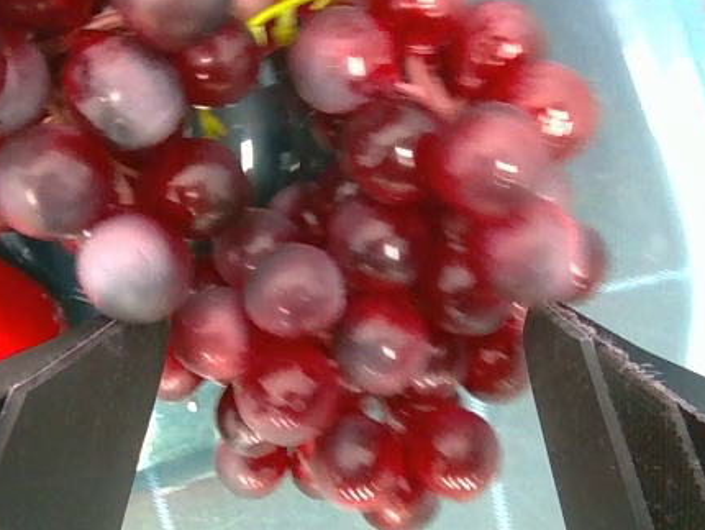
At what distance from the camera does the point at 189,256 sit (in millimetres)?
122

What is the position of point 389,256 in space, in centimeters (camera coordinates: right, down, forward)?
(0.7, -0.2, 12.5)

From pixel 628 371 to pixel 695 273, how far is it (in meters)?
0.116

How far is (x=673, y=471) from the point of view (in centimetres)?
8.4

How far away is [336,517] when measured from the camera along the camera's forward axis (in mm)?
214

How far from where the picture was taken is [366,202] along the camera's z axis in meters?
0.129

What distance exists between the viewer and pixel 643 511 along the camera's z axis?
9.2 centimetres

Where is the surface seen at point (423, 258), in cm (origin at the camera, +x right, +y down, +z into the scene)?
(1.4, -0.1, 12.9)

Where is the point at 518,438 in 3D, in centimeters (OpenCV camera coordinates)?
(5.4, 5.6, 20.8)

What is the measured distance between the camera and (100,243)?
11.2cm

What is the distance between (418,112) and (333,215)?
0.027 m

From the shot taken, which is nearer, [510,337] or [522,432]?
[510,337]

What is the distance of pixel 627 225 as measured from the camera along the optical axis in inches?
7.62

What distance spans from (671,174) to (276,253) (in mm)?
131

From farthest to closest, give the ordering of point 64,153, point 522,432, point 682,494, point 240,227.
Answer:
point 522,432, point 240,227, point 64,153, point 682,494

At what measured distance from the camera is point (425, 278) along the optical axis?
0.422 feet

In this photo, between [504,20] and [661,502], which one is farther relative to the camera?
[504,20]

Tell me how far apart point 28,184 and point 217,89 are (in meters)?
0.038

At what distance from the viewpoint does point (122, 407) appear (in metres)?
0.124

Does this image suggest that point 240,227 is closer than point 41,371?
No

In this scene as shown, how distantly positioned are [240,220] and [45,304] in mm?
60

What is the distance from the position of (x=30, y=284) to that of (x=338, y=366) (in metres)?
0.083

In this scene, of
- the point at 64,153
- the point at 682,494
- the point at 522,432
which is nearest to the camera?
the point at 682,494
